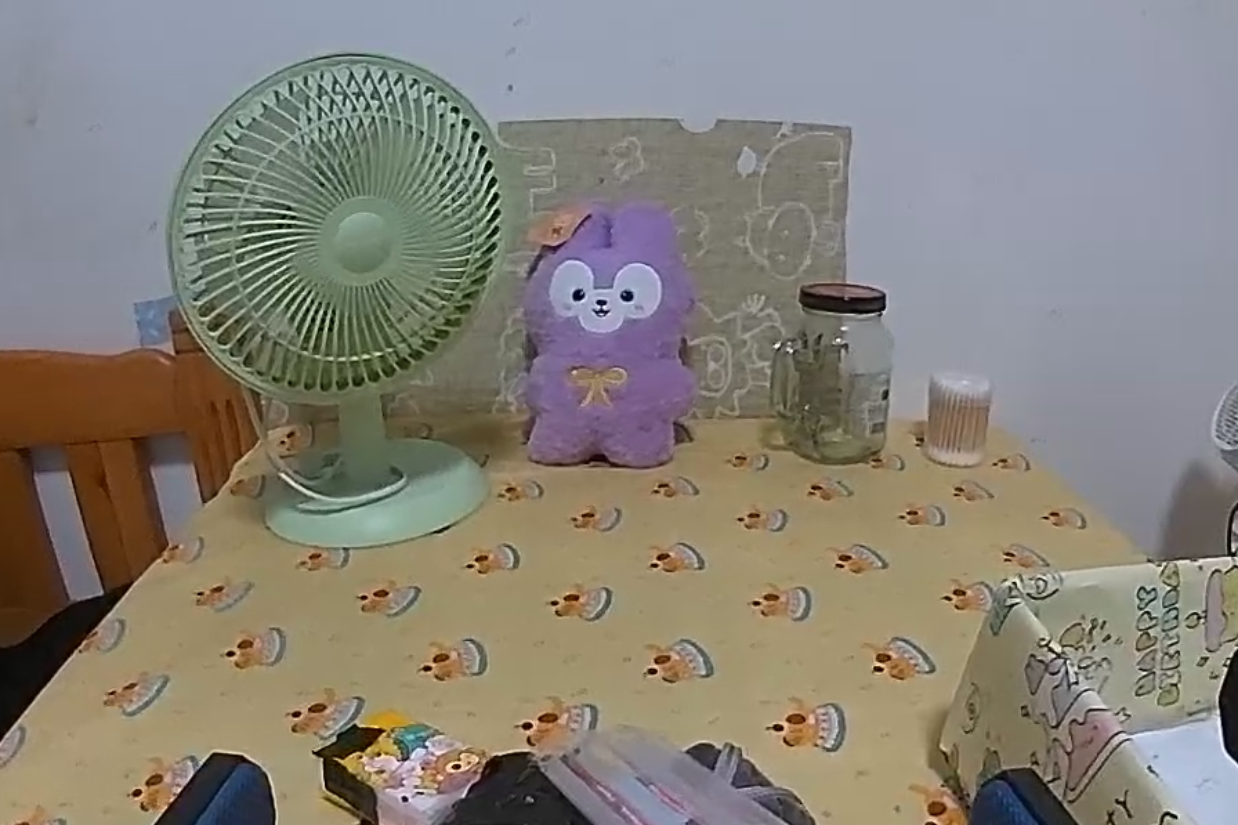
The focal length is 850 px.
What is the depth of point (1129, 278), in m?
0.75
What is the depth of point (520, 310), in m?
0.76
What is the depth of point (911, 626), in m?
0.47
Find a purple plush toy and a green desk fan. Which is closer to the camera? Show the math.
Purple plush toy: pixel (610, 292), depth ≈ 67.6 cm
Green desk fan: pixel (333, 217), depth ≈ 44.5 cm
Compare the depths: 44.5 < 67.6
Closer to the camera: green desk fan
